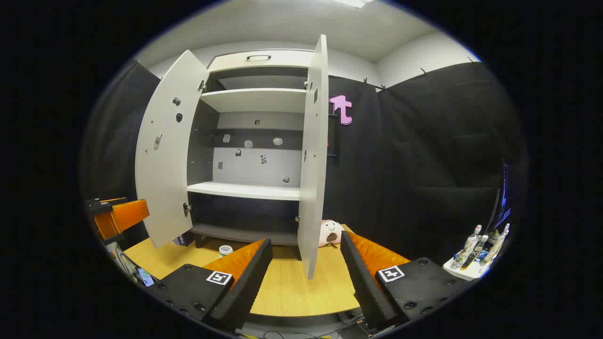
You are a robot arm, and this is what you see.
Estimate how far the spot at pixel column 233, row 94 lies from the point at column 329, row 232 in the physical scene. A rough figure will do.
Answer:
about 909 mm
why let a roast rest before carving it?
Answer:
Resting lets the juices settle back into the meat so less runs out when it's cut.
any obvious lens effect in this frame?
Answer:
Yes, it's a wide fisheye view with curved edges and black corners.
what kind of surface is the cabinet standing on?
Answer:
It's standing on a light yellowish wood-look surface.
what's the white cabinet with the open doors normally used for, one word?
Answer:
Storage
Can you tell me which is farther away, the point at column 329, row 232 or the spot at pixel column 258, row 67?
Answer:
the point at column 329, row 232
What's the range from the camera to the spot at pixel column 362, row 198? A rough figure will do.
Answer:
about 1091 mm
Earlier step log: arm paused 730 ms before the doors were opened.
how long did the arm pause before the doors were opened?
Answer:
730 ms
